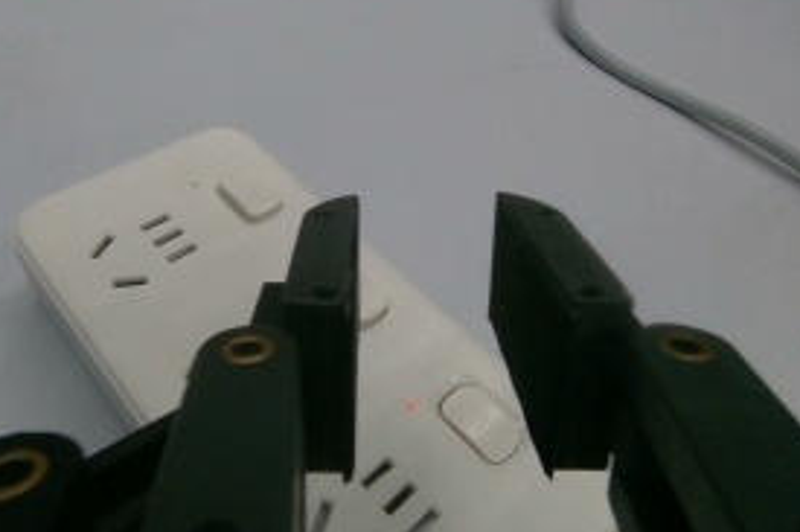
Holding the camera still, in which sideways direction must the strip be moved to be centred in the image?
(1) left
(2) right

2

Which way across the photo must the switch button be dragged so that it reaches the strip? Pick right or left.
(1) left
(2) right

1

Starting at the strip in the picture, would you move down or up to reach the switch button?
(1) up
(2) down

2

